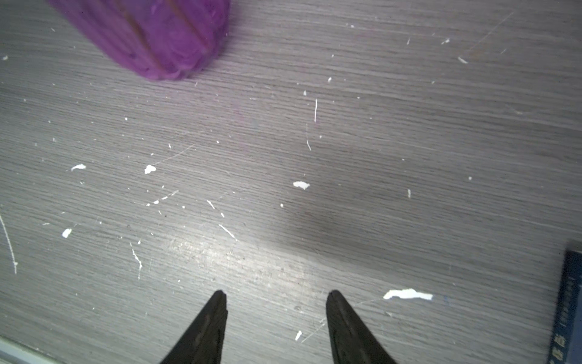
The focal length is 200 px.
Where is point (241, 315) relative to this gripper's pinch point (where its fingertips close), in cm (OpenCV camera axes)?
(-3.1, 5.4, 7.8)

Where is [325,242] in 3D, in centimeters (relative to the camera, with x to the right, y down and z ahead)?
(3.7, 4.4, 16.2)

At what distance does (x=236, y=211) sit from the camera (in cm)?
17.2

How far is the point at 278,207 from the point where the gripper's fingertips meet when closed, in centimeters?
8.0

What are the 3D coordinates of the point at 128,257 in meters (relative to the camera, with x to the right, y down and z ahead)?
(-0.139, 0.063, 0.187)

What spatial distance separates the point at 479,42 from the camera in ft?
0.48

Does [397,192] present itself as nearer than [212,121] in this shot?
Yes

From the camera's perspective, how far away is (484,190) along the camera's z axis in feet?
0.48

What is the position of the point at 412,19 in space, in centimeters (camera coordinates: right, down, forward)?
(10.1, -11.6, 15.3)

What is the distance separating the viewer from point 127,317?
7.38 inches

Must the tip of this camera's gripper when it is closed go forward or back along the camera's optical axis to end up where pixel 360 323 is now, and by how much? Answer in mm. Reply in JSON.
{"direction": "back", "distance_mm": 24}

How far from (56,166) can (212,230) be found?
17.0 centimetres

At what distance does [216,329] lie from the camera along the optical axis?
78 millimetres

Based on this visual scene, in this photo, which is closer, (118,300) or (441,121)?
(441,121)

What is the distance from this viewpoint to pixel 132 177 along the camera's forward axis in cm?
18.6

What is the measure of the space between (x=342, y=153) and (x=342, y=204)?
38 mm

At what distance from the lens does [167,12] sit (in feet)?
0.47

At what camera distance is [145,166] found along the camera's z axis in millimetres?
184

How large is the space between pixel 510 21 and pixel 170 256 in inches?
12.33

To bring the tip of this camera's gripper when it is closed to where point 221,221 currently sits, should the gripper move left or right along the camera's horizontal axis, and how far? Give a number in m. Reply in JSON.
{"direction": "left", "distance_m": 0.049}

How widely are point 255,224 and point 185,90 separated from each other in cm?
12.6

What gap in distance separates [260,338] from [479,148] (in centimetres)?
21.8

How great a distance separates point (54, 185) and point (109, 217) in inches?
2.68

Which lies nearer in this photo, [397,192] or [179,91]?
[397,192]

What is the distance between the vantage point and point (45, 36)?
19.8 centimetres
